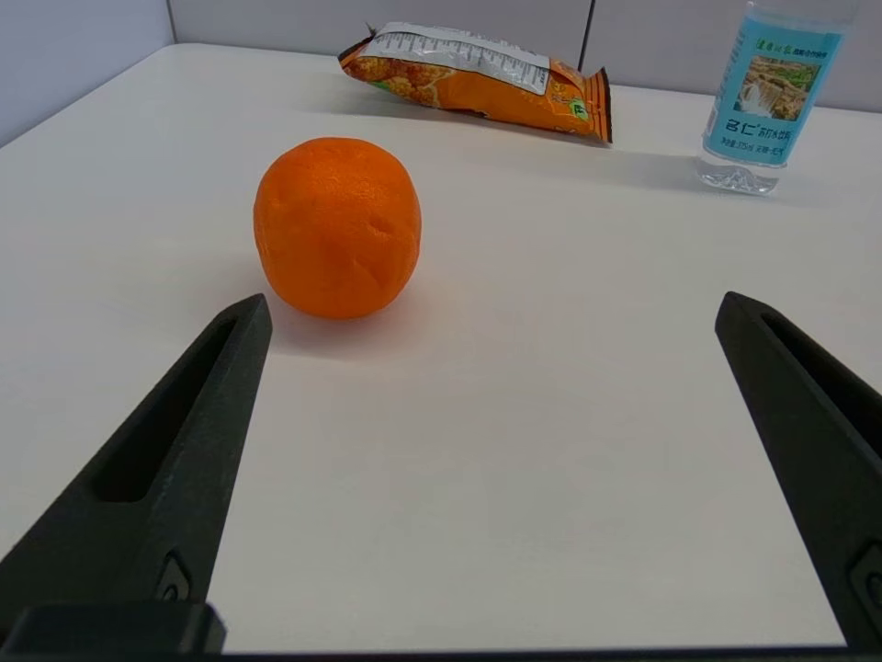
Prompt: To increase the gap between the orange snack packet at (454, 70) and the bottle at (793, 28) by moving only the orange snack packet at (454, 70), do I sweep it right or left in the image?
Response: left

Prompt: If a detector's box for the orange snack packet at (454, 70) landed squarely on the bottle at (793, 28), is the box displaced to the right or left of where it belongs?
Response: right

